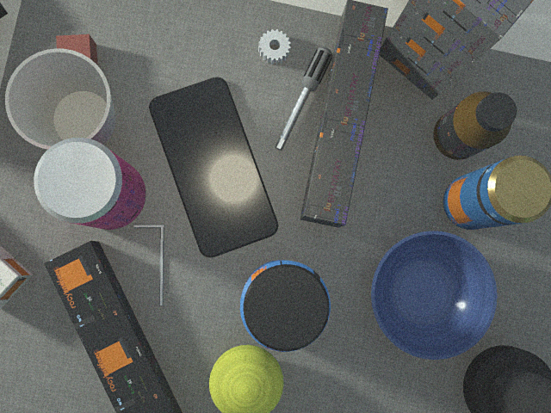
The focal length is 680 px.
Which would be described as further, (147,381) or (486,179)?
(147,381)

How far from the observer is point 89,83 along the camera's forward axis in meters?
0.620

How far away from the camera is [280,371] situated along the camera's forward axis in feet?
1.933

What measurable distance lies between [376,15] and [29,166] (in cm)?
34.9

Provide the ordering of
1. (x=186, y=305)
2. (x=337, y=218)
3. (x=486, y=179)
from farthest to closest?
(x=186, y=305) → (x=337, y=218) → (x=486, y=179)

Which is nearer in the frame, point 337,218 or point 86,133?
point 337,218

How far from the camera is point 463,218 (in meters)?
0.600

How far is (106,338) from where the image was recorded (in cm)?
59.5

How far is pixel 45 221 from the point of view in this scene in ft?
2.082

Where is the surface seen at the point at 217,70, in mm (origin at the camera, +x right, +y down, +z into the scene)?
(-56, -130, 650)

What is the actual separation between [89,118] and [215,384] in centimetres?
27.1

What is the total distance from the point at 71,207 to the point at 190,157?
0.488ft

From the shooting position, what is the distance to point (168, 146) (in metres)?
0.635

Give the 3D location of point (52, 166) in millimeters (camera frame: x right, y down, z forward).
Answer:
(-169, -30, 517)

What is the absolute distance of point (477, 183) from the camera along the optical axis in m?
0.545

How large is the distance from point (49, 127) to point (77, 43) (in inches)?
3.17

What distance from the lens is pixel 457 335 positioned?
0.616m
